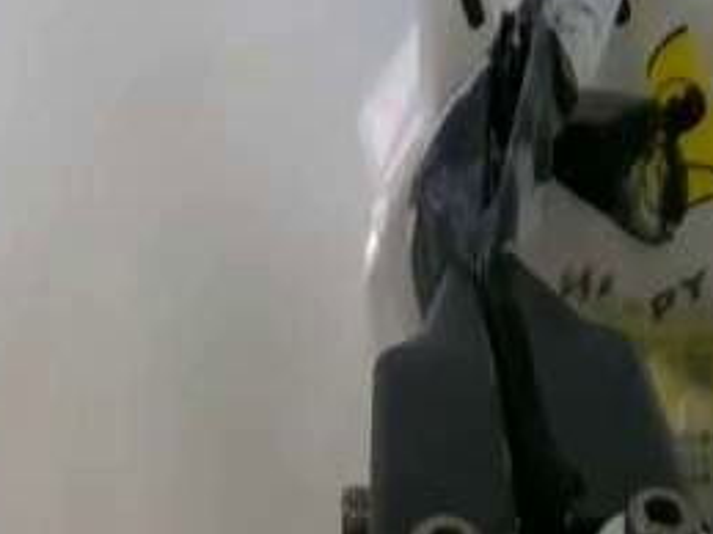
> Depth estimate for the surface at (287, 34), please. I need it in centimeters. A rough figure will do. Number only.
51
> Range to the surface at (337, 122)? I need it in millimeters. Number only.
508
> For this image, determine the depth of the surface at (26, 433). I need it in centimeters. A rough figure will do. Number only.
69
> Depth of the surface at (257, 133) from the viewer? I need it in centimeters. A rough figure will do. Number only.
54
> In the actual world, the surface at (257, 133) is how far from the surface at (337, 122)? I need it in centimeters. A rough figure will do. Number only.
6
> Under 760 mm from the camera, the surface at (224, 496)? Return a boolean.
True
